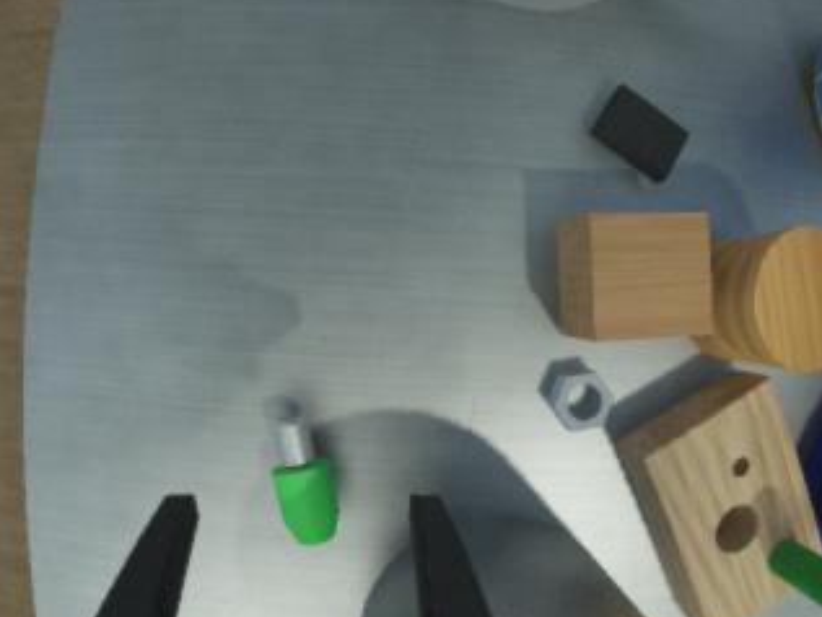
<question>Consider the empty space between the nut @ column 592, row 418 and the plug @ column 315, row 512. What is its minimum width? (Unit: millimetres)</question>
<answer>About 65 mm</answer>
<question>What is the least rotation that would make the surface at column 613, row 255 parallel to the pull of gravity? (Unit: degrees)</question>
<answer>About 90°</answer>
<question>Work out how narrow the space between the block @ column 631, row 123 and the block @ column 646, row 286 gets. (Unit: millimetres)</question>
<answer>About 12 mm</answer>
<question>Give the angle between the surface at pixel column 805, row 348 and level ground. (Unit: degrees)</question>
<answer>About 0°</answer>
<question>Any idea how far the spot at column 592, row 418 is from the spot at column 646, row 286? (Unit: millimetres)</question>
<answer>About 44 mm</answer>
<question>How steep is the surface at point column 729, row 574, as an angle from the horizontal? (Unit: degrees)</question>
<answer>About 0°</answer>
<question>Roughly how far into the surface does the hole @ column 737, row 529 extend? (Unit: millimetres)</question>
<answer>About 13 mm</answer>
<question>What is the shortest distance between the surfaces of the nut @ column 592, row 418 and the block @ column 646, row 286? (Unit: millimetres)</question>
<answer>About 10 mm</answer>
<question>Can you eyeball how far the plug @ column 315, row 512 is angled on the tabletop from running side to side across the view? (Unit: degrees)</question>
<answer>About 78°</answer>
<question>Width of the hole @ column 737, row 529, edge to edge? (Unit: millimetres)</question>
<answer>About 16 mm</answer>
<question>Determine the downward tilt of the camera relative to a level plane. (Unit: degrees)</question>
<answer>About 86°</answer>
